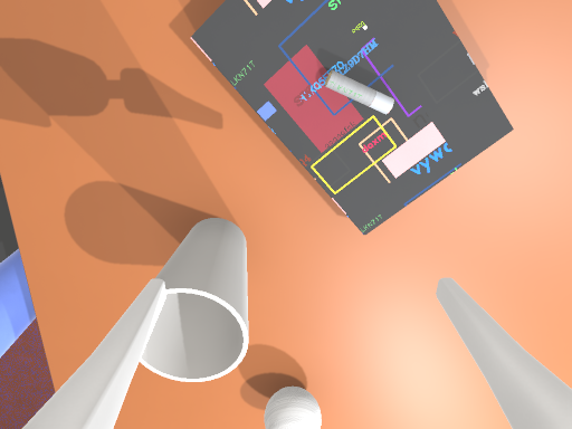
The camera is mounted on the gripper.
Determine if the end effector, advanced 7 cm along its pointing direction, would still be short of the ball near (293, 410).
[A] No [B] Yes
[B]

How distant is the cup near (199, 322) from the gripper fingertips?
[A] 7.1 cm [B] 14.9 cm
[B]

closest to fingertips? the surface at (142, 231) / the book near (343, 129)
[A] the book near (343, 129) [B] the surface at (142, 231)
[A]

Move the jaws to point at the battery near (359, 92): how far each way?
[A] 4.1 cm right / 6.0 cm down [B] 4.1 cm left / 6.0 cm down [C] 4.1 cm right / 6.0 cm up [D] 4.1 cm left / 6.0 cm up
[C]

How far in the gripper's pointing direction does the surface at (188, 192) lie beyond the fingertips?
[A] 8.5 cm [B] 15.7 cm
[B]

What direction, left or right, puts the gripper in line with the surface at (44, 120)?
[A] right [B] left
[B]

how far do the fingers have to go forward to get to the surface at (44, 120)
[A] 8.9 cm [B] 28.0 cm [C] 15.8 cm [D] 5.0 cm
[C]

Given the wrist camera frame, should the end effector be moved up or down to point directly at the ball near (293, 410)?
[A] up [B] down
[B]

